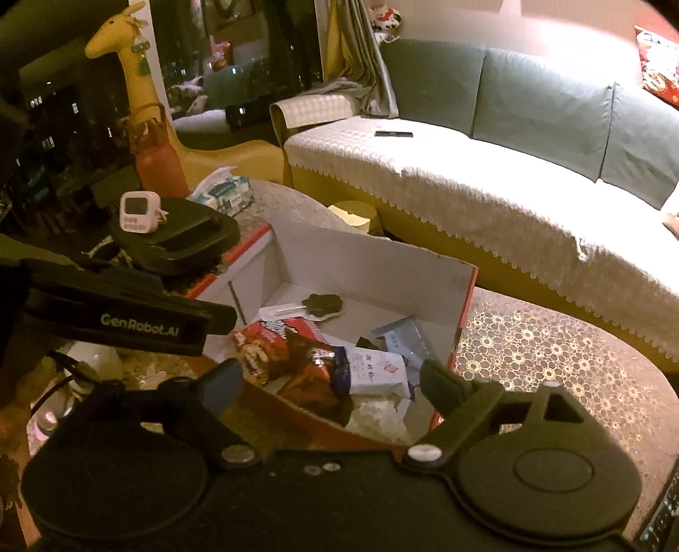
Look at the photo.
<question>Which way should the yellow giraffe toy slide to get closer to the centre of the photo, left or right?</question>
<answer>Right.</answer>
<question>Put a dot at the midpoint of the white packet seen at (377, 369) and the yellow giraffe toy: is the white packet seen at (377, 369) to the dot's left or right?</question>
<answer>Right.</answer>
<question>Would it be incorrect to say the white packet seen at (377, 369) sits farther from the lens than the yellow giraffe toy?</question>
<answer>Yes.</answer>
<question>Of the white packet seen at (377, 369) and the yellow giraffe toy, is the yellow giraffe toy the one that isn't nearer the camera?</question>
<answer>Yes.</answer>
